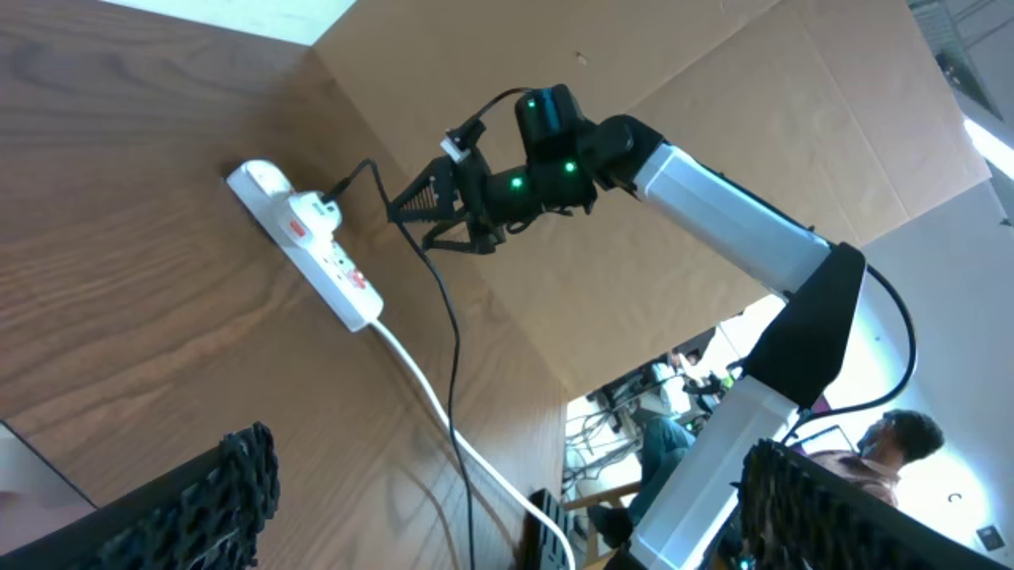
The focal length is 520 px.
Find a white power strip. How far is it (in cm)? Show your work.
Pixel: (259, 182)
Edge pixels: (244, 165), (372, 322)
Span in pixels = √((372 − 244)² + (322 − 165)²) = 203 px
Actual span ≈ 20.5 cm
Distance from the camera = focal length × actual span ÷ span in pixels = 520 × 20.5 ÷ 203 = 52.5 cm
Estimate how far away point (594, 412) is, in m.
2.910
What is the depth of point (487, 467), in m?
0.628
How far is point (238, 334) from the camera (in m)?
0.428
